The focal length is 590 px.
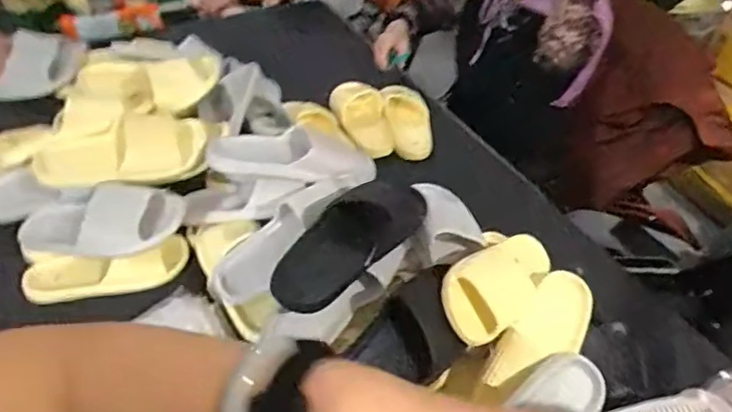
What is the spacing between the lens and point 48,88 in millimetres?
1277

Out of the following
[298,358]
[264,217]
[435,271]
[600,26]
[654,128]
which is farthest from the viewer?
[654,128]

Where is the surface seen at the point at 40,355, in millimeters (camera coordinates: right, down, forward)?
(-193, 89, 352)

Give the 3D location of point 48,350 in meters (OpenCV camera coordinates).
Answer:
(-0.189, 0.086, 0.353)

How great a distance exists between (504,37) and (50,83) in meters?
1.028

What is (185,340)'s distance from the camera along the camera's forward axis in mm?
357

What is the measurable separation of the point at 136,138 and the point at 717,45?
224.5cm

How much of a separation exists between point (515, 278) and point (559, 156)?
0.881 m

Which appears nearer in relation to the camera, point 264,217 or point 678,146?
point 264,217

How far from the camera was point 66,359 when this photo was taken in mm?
351

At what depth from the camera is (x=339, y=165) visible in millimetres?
957

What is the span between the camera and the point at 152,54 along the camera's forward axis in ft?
4.256

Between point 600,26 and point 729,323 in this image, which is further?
point 729,323

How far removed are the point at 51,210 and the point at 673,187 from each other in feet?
5.793

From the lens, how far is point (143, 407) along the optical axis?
34.7 centimetres

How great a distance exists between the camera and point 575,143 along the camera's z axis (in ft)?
5.249

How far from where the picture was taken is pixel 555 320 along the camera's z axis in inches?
32.98

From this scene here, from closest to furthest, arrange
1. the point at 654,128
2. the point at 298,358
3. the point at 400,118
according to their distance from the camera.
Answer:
the point at 298,358
the point at 400,118
the point at 654,128

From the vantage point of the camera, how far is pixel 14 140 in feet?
3.616

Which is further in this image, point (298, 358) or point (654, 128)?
point (654, 128)

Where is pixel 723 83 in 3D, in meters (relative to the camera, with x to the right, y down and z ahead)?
(1.324, -0.452, 2.195)

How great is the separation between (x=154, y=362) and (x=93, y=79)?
1.055 metres

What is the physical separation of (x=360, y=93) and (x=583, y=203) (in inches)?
29.81
